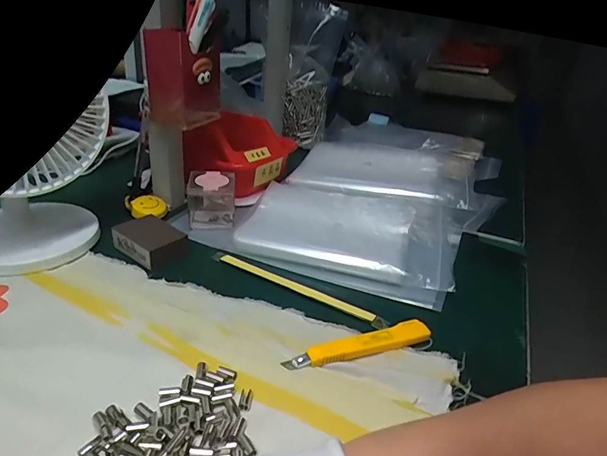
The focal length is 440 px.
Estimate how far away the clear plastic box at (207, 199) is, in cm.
54.0
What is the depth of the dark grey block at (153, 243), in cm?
46.9
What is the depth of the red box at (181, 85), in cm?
48.7
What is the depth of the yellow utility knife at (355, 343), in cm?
36.3
